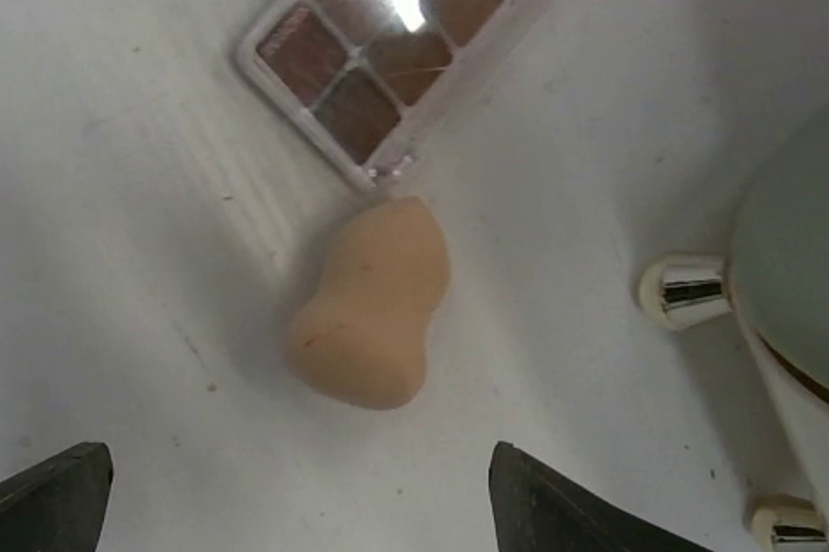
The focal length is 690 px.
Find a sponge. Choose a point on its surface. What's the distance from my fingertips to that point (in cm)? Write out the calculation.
Where the fingertips would meet: at (297, 457), depth ≈ 14.9 cm
Sponge: at (371, 309), depth ≈ 17.3 cm
Ahead = object depth − fingertip depth = 17.3 − 14.9 = 2.4 cm
Right of the fingertips ≈ 1.7 cm
Down from the fingertips ≈ -3.4 cm
Total distance = √(ahead² + right² + down²) = √(2.4² + 1.7² + (-3.4)²) = 4.5 cm
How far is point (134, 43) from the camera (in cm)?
16.4
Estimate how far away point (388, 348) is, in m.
0.175
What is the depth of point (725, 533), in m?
0.283
